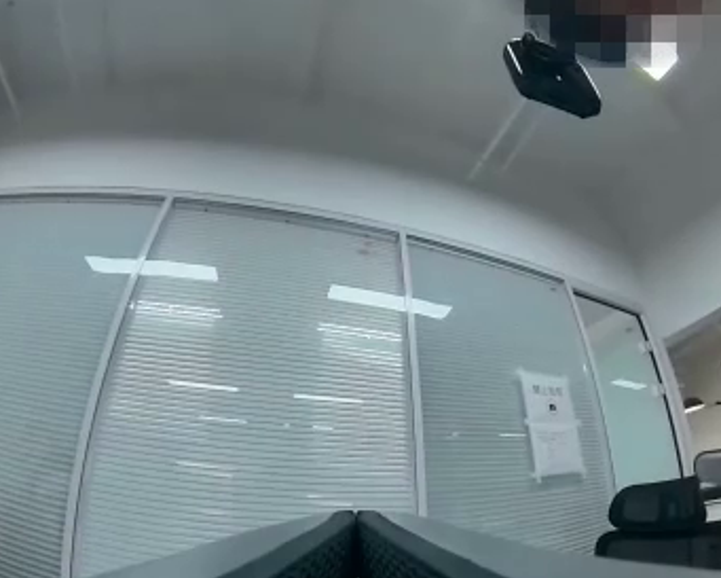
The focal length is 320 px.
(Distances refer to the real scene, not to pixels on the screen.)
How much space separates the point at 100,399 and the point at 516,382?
5.200ft

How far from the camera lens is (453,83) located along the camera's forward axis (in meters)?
2.048

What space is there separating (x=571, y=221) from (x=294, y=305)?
2.294 metres

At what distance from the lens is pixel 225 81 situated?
200.1cm

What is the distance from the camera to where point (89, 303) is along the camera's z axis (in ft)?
3.160

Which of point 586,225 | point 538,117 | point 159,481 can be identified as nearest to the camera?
point 159,481

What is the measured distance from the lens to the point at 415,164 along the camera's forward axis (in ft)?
6.550

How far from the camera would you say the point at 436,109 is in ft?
7.180

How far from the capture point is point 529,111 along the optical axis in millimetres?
2032

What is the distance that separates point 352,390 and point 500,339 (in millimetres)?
751

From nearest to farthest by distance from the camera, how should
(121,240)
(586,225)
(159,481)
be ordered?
(159,481) → (121,240) → (586,225)

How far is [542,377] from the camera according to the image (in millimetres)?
1319

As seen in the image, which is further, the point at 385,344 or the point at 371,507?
the point at 385,344

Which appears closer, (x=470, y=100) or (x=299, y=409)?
(x=299, y=409)

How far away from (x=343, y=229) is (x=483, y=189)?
1138 millimetres

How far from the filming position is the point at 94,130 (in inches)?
59.61

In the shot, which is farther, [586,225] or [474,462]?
[586,225]

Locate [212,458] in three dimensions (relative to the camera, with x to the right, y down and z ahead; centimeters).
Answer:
(-44.3, 48.6, 79.9)

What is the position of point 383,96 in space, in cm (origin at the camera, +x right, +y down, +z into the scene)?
(16.0, -134.2, 213.4)

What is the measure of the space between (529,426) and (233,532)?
1177 millimetres

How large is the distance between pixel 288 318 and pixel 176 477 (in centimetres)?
64.7

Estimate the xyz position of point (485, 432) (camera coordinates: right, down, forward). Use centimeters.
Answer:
(48.2, 53.2, 108.2)

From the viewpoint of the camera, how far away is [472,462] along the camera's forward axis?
100.0 centimetres
